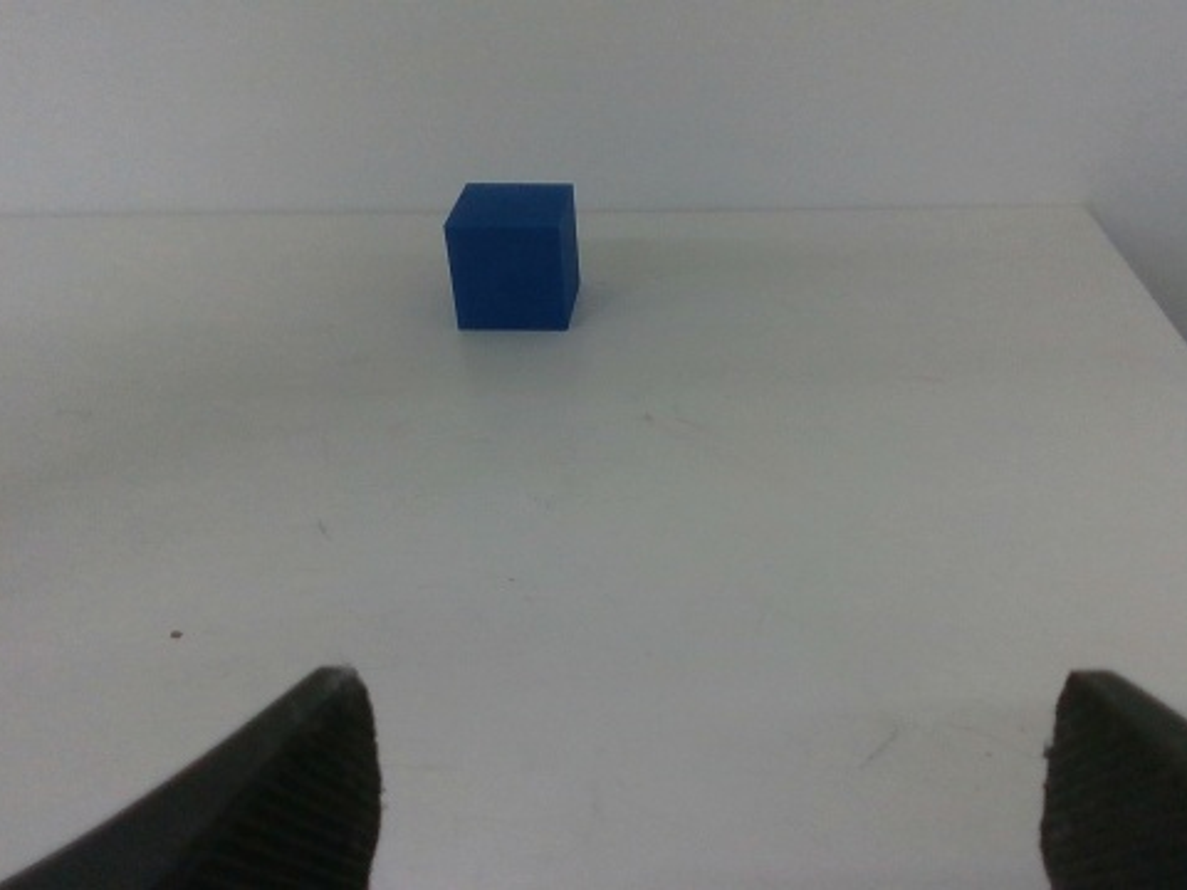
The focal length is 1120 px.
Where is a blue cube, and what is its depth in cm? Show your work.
Position in the image: (510, 223)
Edge pixels: (511, 184), (511, 330)
Size in the image = 330 − 184 = 146 px
Actual size ≈ 6.8 cm
Distance = focal length × actual size / size in the image = 1120 × 6.8 / 146 = 52.2 cm
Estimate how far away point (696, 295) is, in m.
0.549
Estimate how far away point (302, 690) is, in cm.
10.7
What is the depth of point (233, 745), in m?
0.096
